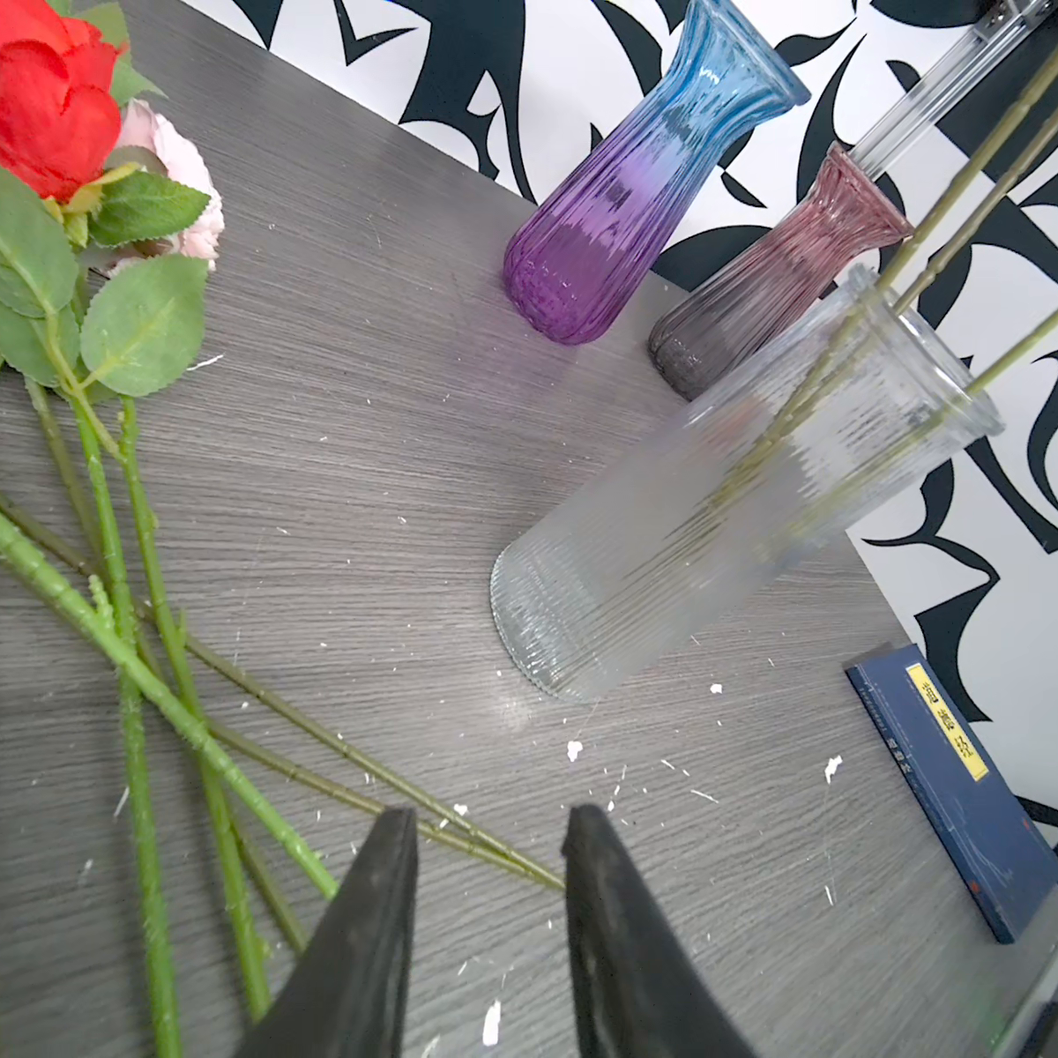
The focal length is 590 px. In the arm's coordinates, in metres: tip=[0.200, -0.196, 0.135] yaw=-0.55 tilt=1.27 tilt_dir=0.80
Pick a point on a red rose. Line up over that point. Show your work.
Red rose: pixel (3, 82)
Going straight down, the gripper lands at: (244, 950)
Gap right in the picture ≈ -0.141 m
Gap up in the picture ≈ 0.169 m
Picture right, in the arm's axes = (cos(yaw), sin(yaw)) = (cos(-0.55), sin(-0.55)) = (0.853, -0.523)
Picture up, in the arm's axes = (-sin(yaw), cos(yaw)) = (0.523, 0.853)
Move = gap right × picture right + gap up × picture up = -0.141 × (0.853, -0.523) + 0.169 × (0.523, 0.853) = (-0.032, 0.218) m
Target = tip + move = (0.200, -0.196) + (-0.032, 0.218) = (0.168, 0.022) m
Length of the move = √((-0.032)² + 0.218²) = 0.220 m
Lined up to begin with (within 0.02 m)? 0.220 ≥ 0.02, so no
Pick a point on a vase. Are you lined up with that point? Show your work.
Vase: pixel (591, 240)
Going straight down, the gripper lands at: (244, 950)
Gap right in the picture ≈ 0.125 m
Gap up in the picture ≈ 0.406 m
Picture right, in the arm's axes = (cos(yaw), sin(yaw)) = (cos(-0.55), sin(-0.55)) = (0.853, -0.523)
Picture up, in the arm's axes = (-sin(yaw), cos(yaw)) = (0.523, 0.853)
Move = gap right × picture right + gap up × picture up = 0.125 × (0.853, -0.523) + 0.406 × (0.523, 0.853) = (0.319, 0.281) m
Target = tip + move = (0.200, -0.196) + (0.319, 0.281) = (0.519, 0.085) m
Length of the move = √(0.319² + 0.281²) = 0.425 m
Lined up (within 0.02 m)? 0.425 ≥ 0.02, so no
